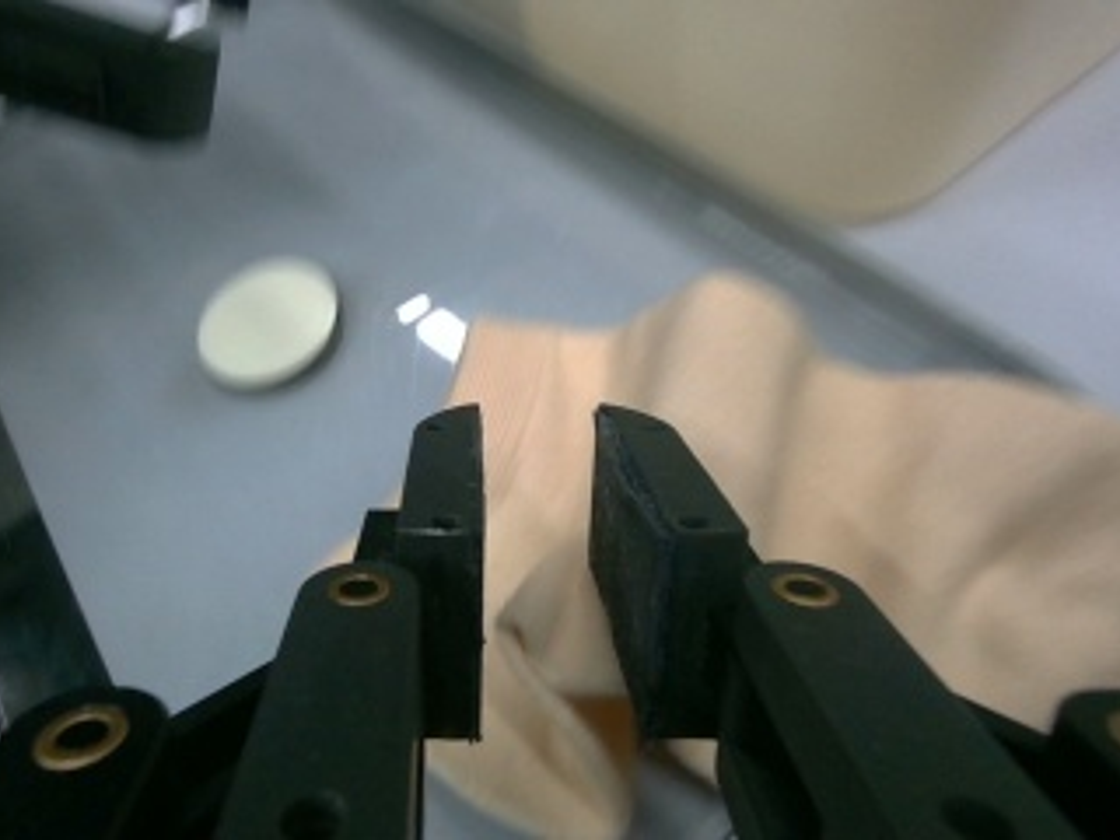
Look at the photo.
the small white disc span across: 4 centimeters
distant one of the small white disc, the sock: The small white disc
